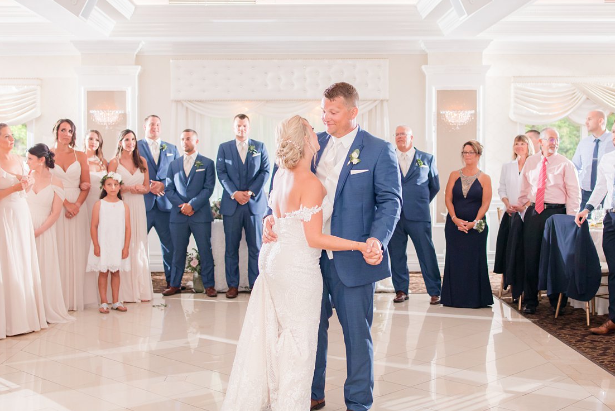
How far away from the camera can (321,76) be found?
975 centimetres

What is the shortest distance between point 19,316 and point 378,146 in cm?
372

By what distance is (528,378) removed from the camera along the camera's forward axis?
438 centimetres

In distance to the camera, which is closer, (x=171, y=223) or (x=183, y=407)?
(x=183, y=407)

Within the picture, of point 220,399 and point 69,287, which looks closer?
point 220,399

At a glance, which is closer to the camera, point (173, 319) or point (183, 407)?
point (183, 407)

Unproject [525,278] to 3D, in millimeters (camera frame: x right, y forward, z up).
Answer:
(2159, 6511, -728)

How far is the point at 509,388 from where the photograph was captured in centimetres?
418

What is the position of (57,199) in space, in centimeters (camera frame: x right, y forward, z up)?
(-232, 637, 6)

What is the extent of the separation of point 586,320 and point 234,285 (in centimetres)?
378

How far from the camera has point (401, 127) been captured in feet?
23.5

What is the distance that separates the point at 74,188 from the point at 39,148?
0.61 m

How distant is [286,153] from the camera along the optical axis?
3.42m

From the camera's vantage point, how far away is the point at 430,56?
9458 mm

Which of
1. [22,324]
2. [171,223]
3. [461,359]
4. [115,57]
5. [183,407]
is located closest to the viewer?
[183,407]

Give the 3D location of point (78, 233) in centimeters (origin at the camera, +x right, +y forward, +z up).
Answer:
(-226, 679, -27)

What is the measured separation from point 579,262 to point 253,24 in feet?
17.9

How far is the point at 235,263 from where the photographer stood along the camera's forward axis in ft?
25.4

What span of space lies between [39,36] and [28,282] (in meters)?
4.96

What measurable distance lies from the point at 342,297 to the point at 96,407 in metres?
1.60

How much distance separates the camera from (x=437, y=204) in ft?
31.2

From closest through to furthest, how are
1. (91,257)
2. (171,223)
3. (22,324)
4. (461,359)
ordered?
(461,359), (22,324), (91,257), (171,223)

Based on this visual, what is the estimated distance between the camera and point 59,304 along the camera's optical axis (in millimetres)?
6348
